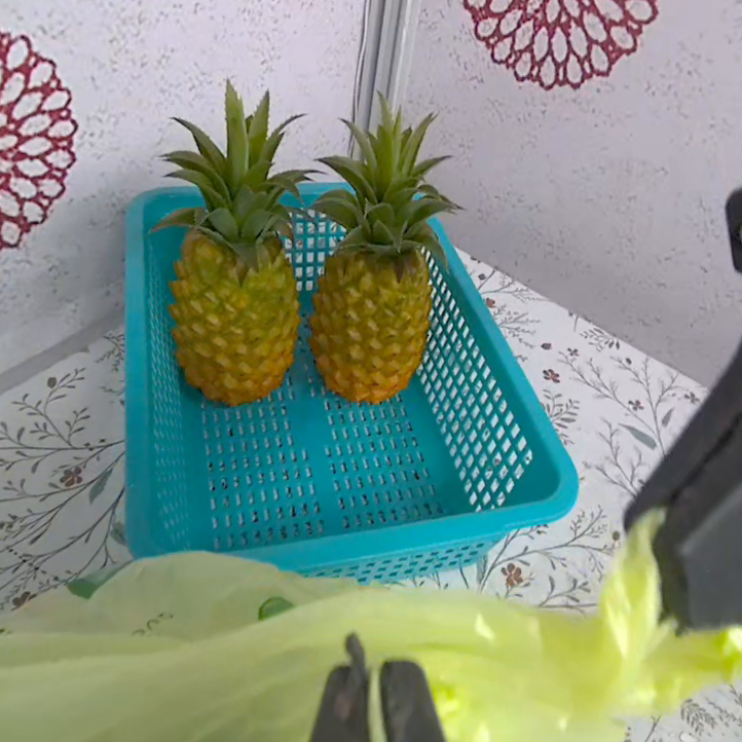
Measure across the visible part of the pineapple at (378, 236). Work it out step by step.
True size ≈ 21.4 cm
Opposite edges: (348, 399), (400, 119)
Size in pixels = √((400 − 348)² + (399 − 119)²) = 285 px
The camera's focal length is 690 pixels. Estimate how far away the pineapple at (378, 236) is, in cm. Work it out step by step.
Distance = focal length × true size ÷ size in pixels = 690 × 21.4 ÷ 285 = 51.8 cm
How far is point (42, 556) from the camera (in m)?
0.442
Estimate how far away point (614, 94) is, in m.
0.674
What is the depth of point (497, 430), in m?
0.488
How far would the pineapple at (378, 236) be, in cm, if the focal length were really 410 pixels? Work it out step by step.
Distance = focal length × true size ÷ size in pixels = 410 × 21.4 ÷ 285 = 30.8 cm
